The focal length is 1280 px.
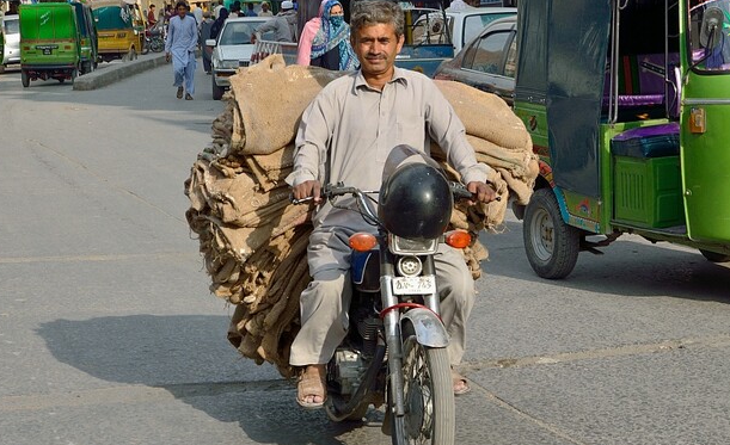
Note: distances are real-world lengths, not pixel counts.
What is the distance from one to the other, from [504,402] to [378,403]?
3.19ft

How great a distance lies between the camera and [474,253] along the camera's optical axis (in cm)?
550

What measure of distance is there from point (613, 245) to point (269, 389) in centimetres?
472

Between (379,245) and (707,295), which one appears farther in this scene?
(707,295)

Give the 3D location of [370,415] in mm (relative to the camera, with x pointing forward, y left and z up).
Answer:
(5601, -26, -844)

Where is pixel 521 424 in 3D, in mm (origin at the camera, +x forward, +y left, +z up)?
(5386, -660, -852)

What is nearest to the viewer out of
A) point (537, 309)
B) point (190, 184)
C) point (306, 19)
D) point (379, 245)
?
point (379, 245)

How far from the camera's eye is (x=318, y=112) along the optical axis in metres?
5.05

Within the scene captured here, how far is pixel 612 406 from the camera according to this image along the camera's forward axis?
5.64 m

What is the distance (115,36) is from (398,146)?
46655mm

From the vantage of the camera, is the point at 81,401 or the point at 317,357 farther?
the point at 81,401

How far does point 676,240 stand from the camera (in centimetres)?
795

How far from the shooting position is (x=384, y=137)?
16.5 feet

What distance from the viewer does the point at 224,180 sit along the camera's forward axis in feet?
17.3

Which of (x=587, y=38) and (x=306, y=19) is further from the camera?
(x=306, y=19)

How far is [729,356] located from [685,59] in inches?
77.4

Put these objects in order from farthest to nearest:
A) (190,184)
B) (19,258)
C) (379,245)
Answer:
(19,258)
(190,184)
(379,245)

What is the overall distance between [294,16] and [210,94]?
9.06 feet

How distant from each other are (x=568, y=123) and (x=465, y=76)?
3.03m

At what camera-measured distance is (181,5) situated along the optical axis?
2702 centimetres

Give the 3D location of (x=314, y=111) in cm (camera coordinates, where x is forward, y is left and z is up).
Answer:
(505, 20, 44)

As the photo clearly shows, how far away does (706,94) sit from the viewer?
290 inches

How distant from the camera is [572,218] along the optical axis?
861 cm
